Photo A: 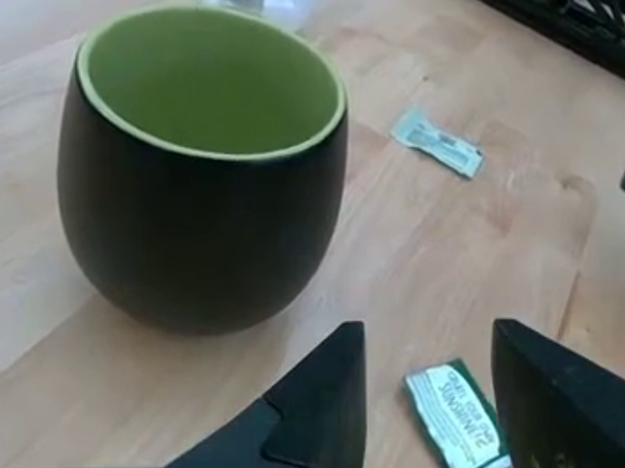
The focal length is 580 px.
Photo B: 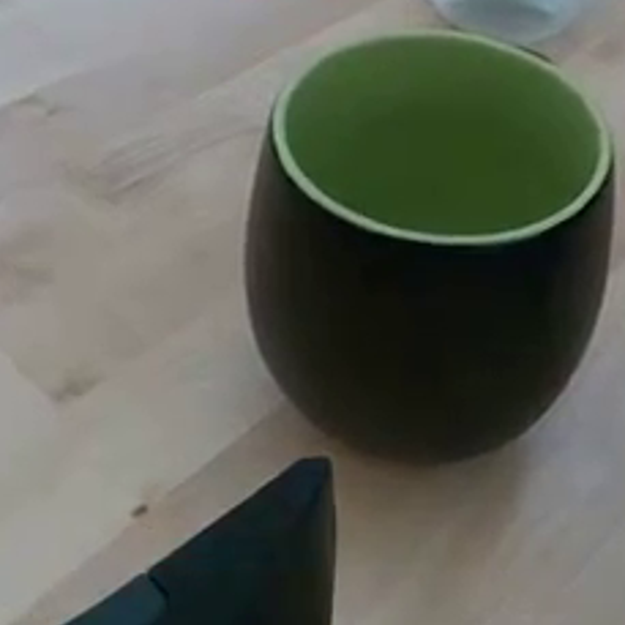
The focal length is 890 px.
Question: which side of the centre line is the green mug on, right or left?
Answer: right

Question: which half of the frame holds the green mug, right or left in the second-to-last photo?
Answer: left

